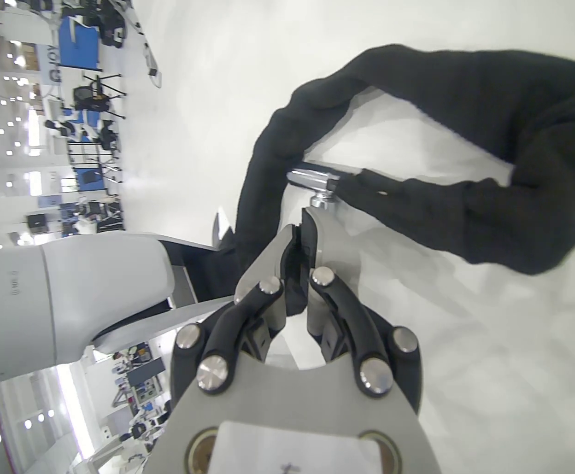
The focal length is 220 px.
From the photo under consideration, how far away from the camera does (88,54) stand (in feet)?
10.449

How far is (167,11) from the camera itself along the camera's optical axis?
0.276m

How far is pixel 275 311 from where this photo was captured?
0.279 ft

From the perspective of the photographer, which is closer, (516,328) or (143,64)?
(516,328)

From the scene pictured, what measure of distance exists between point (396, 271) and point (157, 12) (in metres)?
0.499

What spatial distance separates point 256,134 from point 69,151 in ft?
18.754

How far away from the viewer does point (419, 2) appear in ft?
0.280

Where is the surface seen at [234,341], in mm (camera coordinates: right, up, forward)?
(-16, -32, 69)

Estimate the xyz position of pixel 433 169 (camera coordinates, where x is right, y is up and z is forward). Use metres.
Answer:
(0.070, 0.032, 0.100)

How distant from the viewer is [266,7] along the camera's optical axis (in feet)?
0.489

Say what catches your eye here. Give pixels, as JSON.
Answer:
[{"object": "chain", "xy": [451, 78]}]

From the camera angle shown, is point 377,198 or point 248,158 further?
point 248,158

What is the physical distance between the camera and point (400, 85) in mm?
92

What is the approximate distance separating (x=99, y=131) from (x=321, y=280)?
5550 mm

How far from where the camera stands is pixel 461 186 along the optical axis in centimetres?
8.8

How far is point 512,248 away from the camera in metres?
0.074

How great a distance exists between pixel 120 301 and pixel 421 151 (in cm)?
48.4
